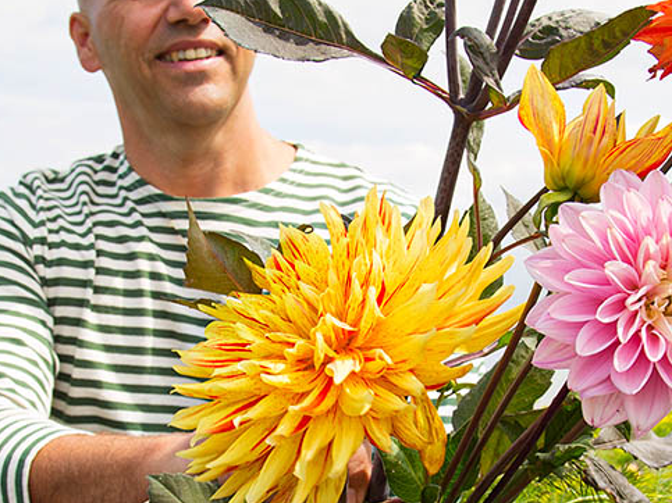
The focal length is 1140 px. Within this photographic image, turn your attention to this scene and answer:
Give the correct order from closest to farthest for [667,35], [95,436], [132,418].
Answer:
[667,35] < [95,436] < [132,418]

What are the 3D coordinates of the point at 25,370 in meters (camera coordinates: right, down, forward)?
(-0.33, 0.13, 1.23)

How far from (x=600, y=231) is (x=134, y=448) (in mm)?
482

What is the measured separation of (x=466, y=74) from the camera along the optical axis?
1.96 ft

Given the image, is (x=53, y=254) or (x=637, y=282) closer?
(x=637, y=282)

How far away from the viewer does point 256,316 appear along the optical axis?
476 millimetres

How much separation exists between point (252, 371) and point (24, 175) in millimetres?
1198

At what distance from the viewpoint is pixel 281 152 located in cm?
171

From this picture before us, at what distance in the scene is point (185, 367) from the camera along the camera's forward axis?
1.58ft

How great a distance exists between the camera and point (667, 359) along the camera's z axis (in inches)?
16.9

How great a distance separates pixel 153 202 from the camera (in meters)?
1.55

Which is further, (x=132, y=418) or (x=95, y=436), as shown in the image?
(x=132, y=418)

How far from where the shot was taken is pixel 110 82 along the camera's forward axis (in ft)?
5.22

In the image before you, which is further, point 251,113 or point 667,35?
point 251,113

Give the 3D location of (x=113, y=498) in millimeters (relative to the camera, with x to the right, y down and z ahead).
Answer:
(-164, 183, 844)

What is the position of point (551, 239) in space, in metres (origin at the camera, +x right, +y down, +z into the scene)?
(0.09, 0.00, 0.46)

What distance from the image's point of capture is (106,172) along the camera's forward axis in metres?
1.66

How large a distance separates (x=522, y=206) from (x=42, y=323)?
2.92 ft

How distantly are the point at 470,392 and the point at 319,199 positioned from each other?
105cm

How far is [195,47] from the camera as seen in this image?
1.44 metres

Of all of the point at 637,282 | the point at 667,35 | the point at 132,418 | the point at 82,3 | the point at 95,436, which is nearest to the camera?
the point at 637,282

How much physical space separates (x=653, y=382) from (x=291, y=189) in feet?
3.93

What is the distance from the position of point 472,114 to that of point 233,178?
41.8 inches
